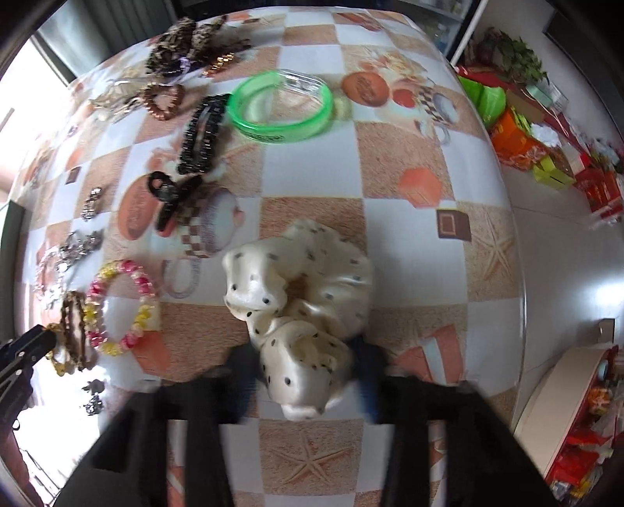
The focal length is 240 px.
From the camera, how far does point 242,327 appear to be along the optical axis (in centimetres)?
12.8

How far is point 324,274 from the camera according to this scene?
10.4 cm

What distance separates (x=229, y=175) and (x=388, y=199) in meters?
0.104

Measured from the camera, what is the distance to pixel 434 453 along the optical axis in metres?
0.105

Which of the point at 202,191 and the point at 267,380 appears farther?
the point at 202,191

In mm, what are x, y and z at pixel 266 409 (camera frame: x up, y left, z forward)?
(-83, 23, 120)

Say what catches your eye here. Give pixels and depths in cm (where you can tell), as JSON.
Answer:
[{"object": "cream polka-dot scrunchie", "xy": [300, 296], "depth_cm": 10.1}, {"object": "green bangle", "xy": [281, 107]}]

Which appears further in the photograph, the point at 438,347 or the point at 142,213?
the point at 142,213

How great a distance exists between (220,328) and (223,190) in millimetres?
85

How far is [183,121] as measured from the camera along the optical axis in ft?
0.512

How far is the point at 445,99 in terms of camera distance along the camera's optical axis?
0.151 meters

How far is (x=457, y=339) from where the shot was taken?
12.0 centimetres

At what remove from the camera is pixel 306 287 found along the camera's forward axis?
10.0cm

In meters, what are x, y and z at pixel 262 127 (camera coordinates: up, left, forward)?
(0.091, 0.028, 0.137)

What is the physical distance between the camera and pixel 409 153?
14.2 cm

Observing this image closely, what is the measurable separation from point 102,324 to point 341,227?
18.3 cm

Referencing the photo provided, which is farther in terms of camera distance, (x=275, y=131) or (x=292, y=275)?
(x=275, y=131)

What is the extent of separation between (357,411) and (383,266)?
86mm
